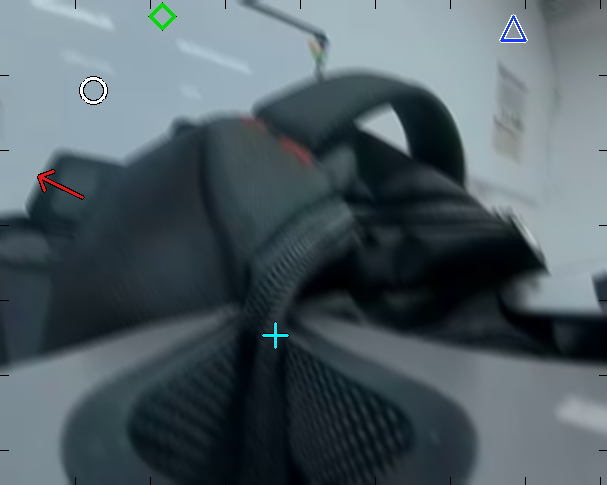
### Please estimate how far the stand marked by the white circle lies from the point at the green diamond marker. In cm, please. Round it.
29 cm

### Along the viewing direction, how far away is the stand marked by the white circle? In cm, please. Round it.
69 cm

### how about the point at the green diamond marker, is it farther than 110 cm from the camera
No

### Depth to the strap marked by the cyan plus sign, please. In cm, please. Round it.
10 cm

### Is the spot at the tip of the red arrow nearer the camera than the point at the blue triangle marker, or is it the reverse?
The spot at the tip of the red arrow

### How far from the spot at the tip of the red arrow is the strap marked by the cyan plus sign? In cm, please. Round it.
88 cm

